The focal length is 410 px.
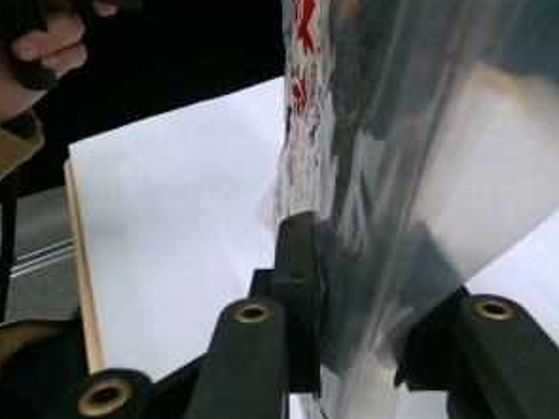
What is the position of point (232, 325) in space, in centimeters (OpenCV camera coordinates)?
(-0.8, 1.9, 6.9)

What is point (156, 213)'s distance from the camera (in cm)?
41.9

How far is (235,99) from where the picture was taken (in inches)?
22.31

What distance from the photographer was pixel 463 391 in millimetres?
69

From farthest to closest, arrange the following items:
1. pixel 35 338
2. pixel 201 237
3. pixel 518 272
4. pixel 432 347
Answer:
pixel 35 338
pixel 201 237
pixel 518 272
pixel 432 347

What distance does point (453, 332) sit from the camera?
0.233 ft

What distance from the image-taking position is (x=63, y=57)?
0.268 metres

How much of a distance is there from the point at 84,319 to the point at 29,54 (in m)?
0.207

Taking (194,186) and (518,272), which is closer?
(518,272)

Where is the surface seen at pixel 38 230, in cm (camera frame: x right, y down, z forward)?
(-83.4, 7.3, 149.7)

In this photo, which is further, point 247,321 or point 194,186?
point 194,186

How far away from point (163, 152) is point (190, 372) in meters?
0.458

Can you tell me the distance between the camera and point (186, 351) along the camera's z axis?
1.005ft

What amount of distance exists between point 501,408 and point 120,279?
1.174ft

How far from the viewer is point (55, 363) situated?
1.337 feet

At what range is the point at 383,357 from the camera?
3.00 inches

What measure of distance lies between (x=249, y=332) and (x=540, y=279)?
1.034 feet

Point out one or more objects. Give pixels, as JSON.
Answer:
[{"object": "bag", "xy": [440, 131]}]
